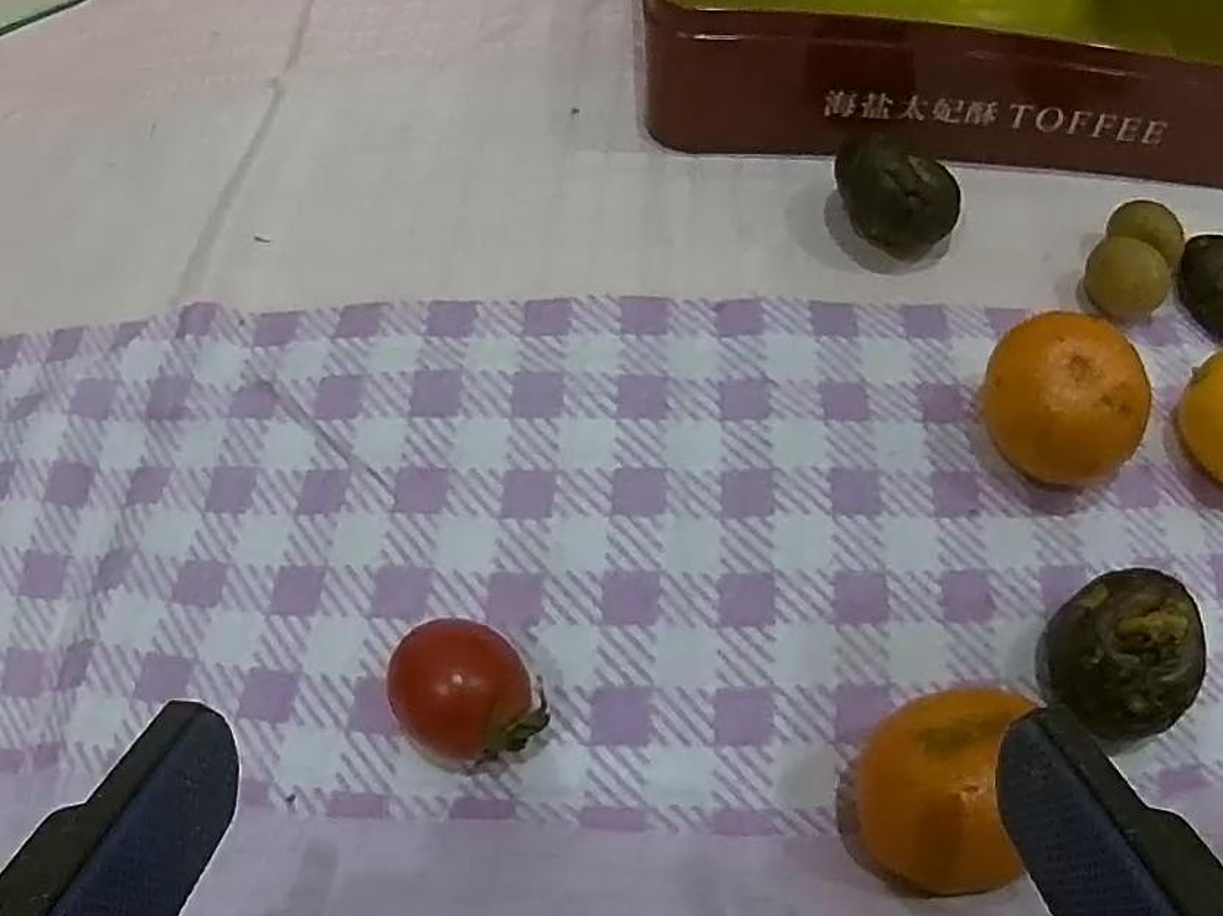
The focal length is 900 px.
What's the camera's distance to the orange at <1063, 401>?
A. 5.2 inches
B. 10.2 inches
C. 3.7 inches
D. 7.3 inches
D
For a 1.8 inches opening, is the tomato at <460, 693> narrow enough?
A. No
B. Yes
B
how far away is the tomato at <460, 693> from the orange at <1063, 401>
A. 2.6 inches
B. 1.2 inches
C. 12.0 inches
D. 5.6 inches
D
